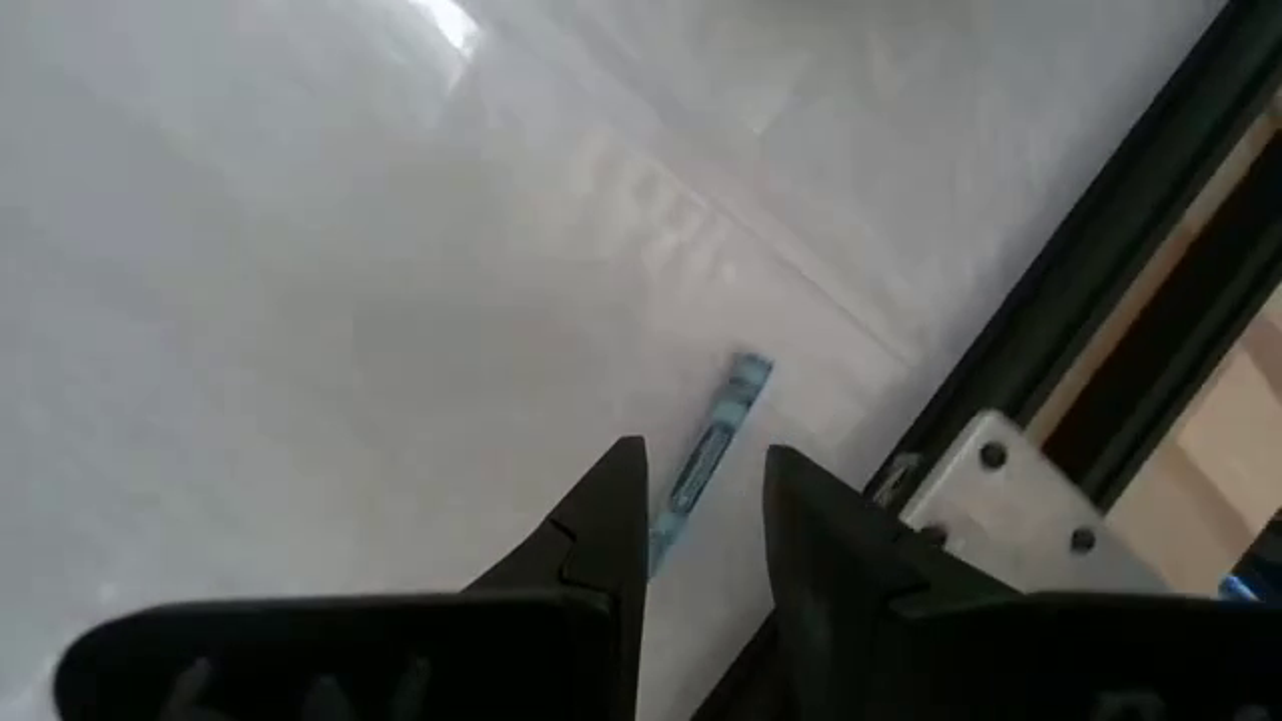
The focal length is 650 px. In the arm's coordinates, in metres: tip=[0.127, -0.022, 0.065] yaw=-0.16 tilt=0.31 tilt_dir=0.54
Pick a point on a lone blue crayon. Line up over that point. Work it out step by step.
Lone blue crayon: at (706, 459)
Spot straight below the gripper: (631, 395)
Error right in the picture: about 0.021 m
Error up in the picture: about -0.020 m
Picture right, in the arm's axes = (cos(yaw), sin(yaw)) = (cos(-0.16), sin(-0.16)) = (0.987, -0.159)
Picture up, in the arm's axes = (-sin(yaw), cos(yaw)) = (0.159, 0.987)
Move = error right * picture right + error up * picture up = 0.021 * (0.987, -0.159) + (-0.020) * (0.159, 0.987) = (0.018, -0.023) m
Goal = tip + move = (0.127, -0.022) + (0.018, -0.023) = (0.145, -0.045) m
Length of the move = sqrt(0.018^2 + (-0.023)^2) = 0.029 m
Lined up already (within 0.02 m)? 0.029 >= 0.02, so no
